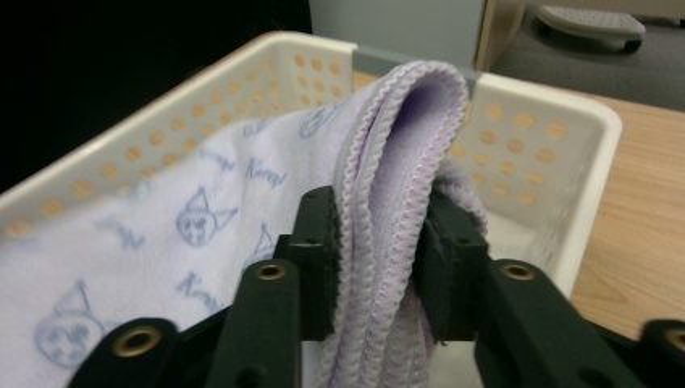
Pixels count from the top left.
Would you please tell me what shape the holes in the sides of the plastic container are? The holes are round.
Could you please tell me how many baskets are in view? There is one basket in view.
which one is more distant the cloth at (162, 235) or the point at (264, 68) point at (264, 68)
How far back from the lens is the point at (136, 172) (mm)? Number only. 195
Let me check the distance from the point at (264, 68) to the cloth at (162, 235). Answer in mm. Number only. 143
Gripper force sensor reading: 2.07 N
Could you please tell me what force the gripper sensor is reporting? 2.07 N
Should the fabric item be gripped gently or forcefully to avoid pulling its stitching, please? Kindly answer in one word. Gently
